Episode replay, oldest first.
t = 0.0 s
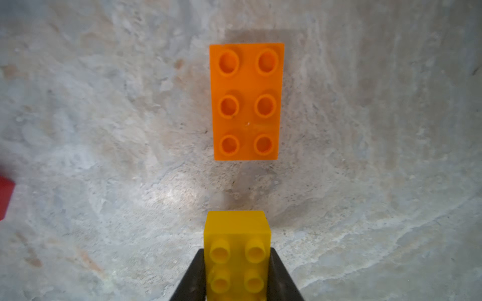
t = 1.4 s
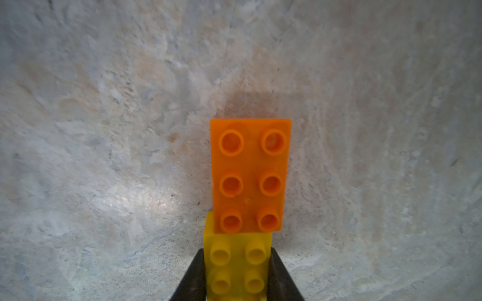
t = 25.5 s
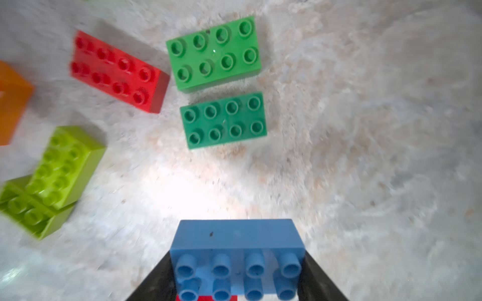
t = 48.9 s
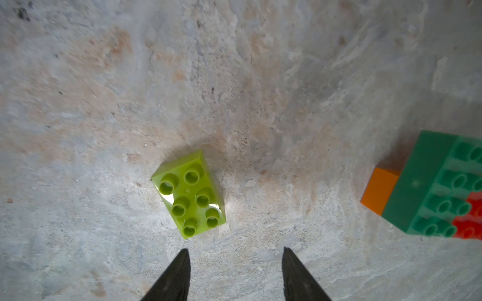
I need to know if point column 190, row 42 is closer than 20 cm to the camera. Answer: Yes.
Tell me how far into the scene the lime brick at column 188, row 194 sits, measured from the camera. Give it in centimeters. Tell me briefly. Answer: About 10.3 cm.
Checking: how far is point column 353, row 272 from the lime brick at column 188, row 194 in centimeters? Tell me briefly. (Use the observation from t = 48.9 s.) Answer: ~19.5 cm
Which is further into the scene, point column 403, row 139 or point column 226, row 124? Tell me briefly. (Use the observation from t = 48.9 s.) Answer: It would be point column 403, row 139.
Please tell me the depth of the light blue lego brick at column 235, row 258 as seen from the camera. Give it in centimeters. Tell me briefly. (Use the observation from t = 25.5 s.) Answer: Maybe 7.8 cm.
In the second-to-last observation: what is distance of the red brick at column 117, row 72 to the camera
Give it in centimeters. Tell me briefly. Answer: It's roughly 13.9 cm from the lens.
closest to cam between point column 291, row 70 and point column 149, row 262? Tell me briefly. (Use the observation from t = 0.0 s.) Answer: Point column 291, row 70, I think.
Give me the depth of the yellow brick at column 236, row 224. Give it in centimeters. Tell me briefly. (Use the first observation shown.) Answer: Maybe 8.5 cm.
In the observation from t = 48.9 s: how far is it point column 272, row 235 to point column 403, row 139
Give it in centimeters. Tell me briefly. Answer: They're about 13.1 cm apart.
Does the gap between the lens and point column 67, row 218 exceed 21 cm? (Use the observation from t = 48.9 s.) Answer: No.
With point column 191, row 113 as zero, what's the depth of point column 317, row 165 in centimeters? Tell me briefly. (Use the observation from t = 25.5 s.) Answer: The gap is 2.5 cm.
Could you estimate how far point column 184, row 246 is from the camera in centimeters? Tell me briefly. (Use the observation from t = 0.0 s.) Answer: Point column 184, row 246 sits about 12.1 cm away.
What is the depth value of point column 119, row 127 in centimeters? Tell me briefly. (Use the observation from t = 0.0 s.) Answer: Estimated at 9.9 cm.
